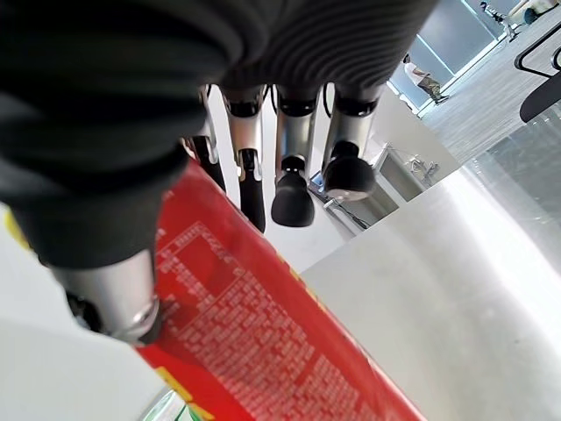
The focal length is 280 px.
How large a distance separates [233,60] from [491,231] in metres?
0.27

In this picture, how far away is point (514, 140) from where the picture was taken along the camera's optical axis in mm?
328

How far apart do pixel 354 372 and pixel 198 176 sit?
0.299 ft

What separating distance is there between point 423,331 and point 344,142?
0.17 meters

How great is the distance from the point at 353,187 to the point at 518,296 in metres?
0.15

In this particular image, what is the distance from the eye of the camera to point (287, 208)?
0.427 feet

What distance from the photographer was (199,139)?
13.9 centimetres

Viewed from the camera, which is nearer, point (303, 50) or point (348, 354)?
point (303, 50)

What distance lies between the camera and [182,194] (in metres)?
0.10

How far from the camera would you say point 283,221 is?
0.429 ft

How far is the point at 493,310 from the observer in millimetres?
177

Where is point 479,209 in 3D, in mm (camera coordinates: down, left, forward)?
(-15, -210, 274)

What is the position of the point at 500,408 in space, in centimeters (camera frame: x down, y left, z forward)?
(9.1, -11.4, 13.4)

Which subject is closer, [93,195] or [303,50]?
[93,195]

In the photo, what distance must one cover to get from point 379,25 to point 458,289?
21.4 centimetres

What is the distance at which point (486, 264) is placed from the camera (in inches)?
8.31

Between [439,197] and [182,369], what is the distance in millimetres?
381

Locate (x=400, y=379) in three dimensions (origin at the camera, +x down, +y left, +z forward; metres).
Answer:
(0.105, -0.090, 0.188)

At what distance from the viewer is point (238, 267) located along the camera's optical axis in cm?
9.8

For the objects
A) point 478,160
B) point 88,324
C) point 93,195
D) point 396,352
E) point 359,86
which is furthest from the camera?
point 478,160

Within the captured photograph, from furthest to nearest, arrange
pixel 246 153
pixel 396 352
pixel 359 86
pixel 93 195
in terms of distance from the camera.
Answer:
pixel 396 352
pixel 246 153
pixel 359 86
pixel 93 195

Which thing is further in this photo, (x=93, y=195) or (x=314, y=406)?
(x=314, y=406)

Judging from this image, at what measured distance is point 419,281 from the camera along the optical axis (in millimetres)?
255
